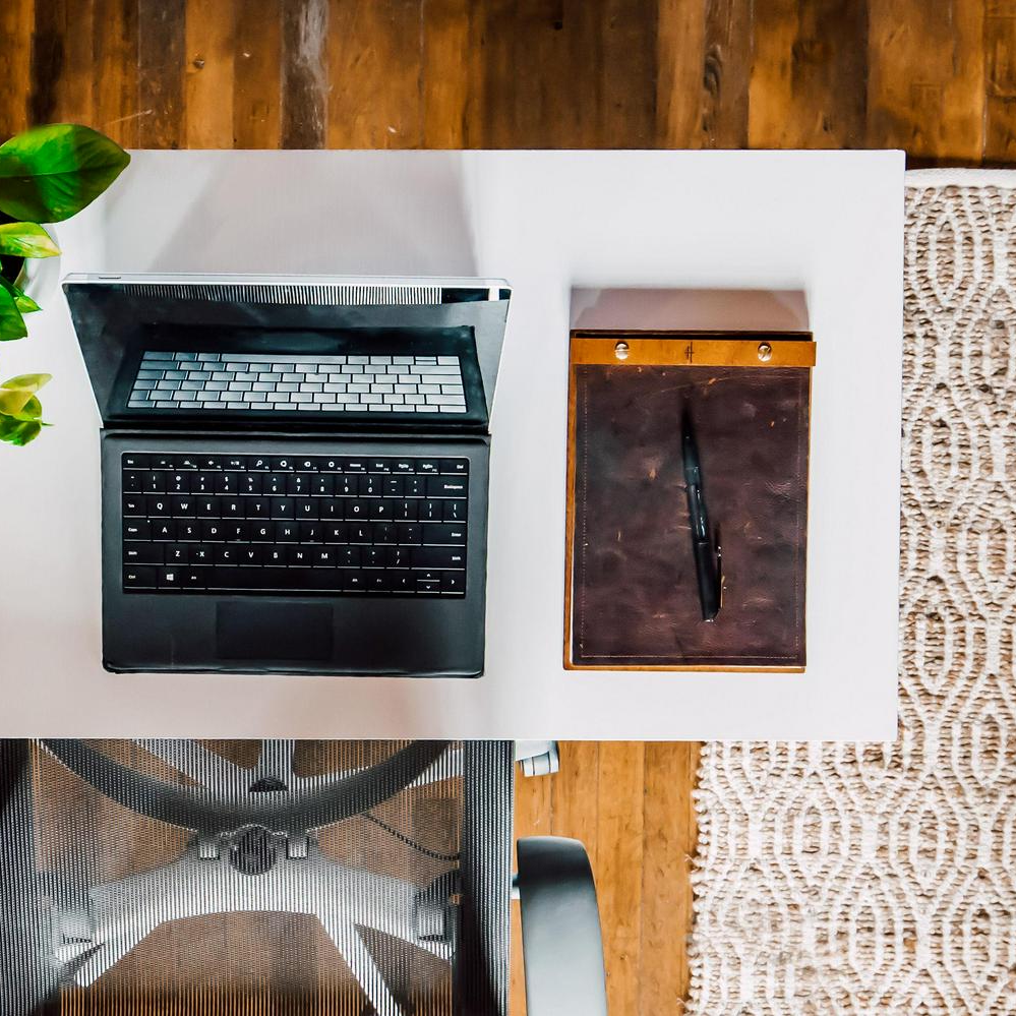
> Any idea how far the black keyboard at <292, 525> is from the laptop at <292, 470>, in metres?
0.043m
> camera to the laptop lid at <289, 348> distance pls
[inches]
34.3in
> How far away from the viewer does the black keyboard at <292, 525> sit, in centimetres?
88.9cm
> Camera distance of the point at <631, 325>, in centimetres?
91.6cm
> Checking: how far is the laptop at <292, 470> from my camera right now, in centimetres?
88.2cm
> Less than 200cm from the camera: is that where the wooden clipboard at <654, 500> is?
Yes
